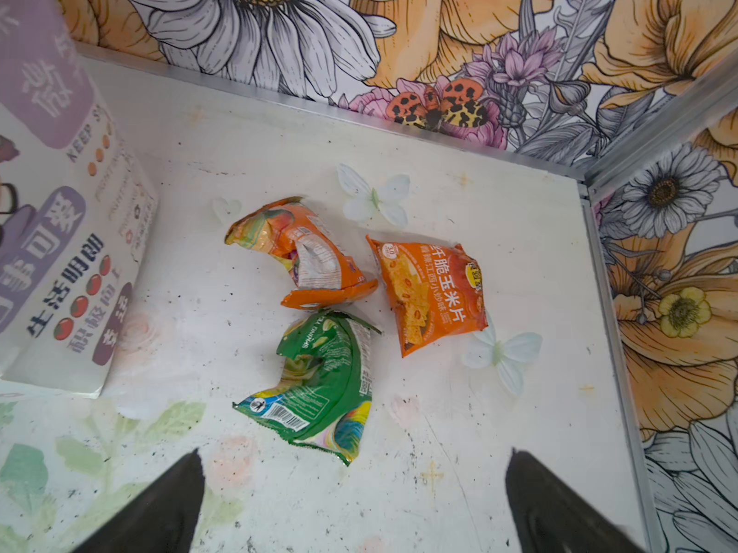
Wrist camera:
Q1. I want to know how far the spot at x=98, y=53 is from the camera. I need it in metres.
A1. 0.415 m.

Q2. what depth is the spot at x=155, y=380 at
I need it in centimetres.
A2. 28.4 cm.

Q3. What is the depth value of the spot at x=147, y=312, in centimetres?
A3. 30.4 cm.

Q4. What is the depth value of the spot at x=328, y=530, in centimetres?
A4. 27.3 cm.

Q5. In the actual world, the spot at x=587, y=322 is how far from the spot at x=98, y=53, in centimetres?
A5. 74.3 cm.

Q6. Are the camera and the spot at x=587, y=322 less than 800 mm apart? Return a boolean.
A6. True

